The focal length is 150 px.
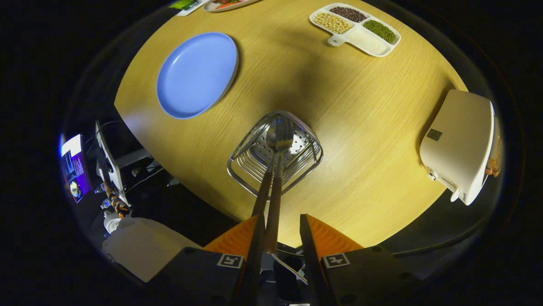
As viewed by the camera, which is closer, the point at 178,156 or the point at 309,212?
the point at 309,212

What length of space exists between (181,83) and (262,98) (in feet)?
0.60

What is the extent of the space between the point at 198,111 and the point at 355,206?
37.1 centimetres

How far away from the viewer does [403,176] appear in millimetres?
222

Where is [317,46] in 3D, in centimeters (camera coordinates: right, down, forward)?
(7.1, -20.6, 18.4)

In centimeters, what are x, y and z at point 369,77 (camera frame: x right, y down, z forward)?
(15.8, -14.8, 18.4)

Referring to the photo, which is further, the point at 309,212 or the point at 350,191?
the point at 309,212

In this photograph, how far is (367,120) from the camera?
0.685 ft

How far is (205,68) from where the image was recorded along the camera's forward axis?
0.22 m

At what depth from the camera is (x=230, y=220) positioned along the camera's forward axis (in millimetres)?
357

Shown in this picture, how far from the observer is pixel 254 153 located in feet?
0.85

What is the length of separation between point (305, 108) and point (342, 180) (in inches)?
6.14

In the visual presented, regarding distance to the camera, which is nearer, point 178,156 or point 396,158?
point 396,158

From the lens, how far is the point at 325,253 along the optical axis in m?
0.07

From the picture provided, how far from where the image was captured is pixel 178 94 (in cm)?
24.8

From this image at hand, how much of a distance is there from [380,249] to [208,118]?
1.004 ft

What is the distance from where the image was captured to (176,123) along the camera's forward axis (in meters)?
0.28
